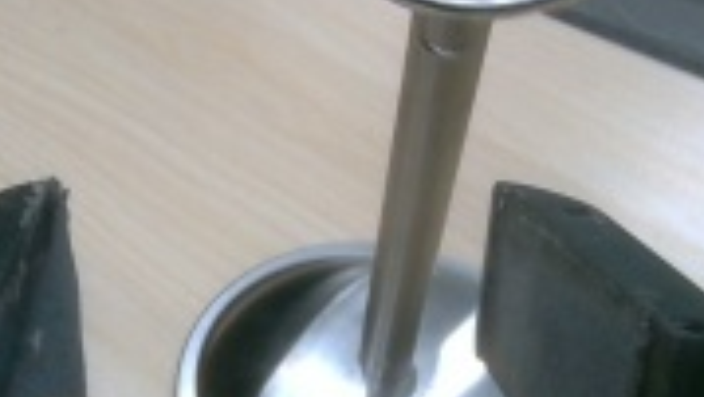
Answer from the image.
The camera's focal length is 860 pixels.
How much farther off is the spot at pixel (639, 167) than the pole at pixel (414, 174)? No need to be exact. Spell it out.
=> one hundred ninety millimetres
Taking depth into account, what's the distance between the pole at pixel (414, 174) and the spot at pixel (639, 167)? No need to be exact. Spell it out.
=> two hundred twenty-one millimetres
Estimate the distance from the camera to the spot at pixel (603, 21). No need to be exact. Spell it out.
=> one thousand eight hundred sixty-three millimetres
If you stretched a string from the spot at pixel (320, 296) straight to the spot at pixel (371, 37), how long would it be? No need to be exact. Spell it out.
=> one hundred ninety-five millimetres
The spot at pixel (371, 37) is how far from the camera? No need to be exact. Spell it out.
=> four hundred eighty-eight millimetres
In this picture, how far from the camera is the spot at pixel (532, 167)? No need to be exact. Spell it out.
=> four hundred seventeen millimetres
